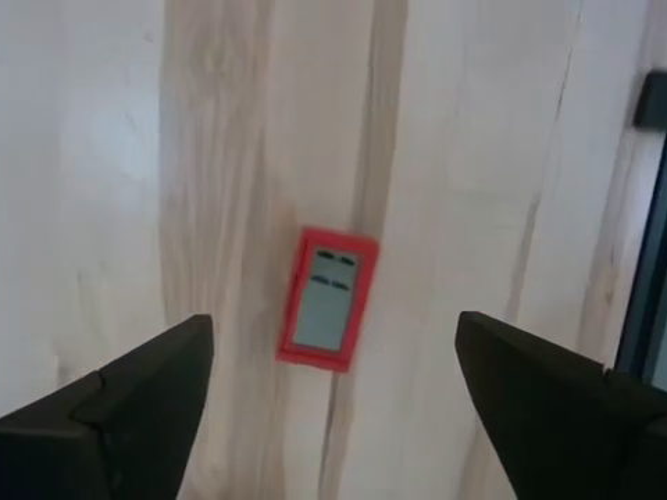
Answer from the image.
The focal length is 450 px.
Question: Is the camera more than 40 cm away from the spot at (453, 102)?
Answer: no

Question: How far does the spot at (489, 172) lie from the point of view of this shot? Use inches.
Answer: 8.7 in

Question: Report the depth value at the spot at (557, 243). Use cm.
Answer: 23.1 cm

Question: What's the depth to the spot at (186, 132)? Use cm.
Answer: 20.1 cm

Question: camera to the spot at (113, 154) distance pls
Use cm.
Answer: 19.9 cm

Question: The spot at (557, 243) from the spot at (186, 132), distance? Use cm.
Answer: 18.7 cm

